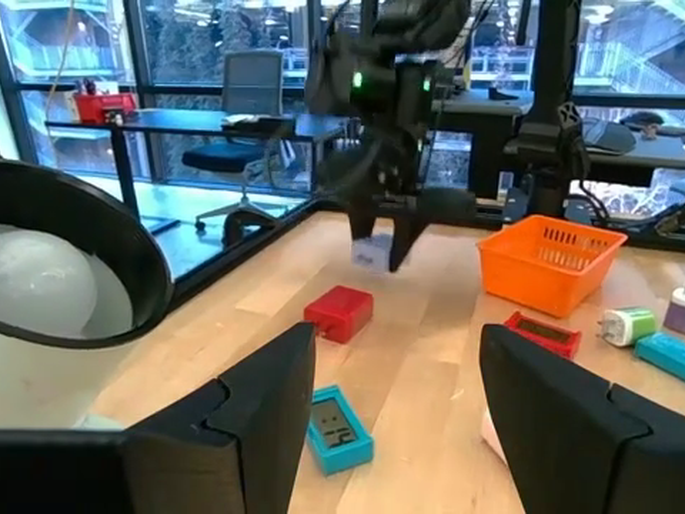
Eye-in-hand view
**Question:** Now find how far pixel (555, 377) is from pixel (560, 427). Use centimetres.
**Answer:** 0.8 cm

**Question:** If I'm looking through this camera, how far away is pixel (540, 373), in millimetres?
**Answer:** I'd estimate 76 mm.

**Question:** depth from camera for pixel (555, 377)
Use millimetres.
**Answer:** About 74 mm from the camera.

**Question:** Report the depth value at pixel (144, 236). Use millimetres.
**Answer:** It's roughly 251 mm from the lens.

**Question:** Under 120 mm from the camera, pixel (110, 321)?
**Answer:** No

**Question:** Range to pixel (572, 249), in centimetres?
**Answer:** 55.9 cm from the camera.

